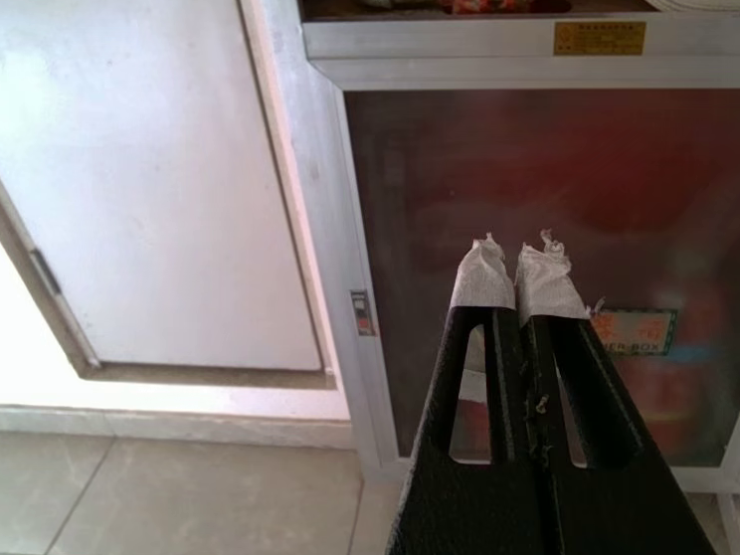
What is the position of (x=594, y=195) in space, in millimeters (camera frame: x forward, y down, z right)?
(750, -99, 270)

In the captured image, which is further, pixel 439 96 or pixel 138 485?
pixel 138 485

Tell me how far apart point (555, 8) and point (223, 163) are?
612 millimetres

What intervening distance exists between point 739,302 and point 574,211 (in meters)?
0.27

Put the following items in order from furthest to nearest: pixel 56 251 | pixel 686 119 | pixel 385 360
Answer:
pixel 56 251, pixel 385 360, pixel 686 119

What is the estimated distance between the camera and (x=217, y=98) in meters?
1.02

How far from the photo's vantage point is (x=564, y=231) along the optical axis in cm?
79.5

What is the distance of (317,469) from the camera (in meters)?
1.42

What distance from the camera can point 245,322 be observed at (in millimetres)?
1311

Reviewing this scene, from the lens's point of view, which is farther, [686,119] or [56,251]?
[56,251]

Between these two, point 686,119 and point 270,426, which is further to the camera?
point 270,426

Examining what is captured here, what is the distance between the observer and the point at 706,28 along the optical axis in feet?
2.00

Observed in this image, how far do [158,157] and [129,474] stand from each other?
2.424 ft

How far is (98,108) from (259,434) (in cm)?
74.4

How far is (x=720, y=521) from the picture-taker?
113.9cm

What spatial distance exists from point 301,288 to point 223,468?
19.46 inches

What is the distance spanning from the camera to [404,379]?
1.01 m

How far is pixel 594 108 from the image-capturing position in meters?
0.69

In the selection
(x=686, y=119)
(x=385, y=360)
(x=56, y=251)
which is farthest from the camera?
(x=56, y=251)

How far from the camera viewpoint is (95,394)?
4.878 feet

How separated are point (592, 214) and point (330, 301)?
384 millimetres

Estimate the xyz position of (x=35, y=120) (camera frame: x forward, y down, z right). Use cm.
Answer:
(111.5, -25.0, -52.9)

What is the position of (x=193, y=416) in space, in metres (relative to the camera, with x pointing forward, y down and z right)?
(1.468, 0.304, -0.380)
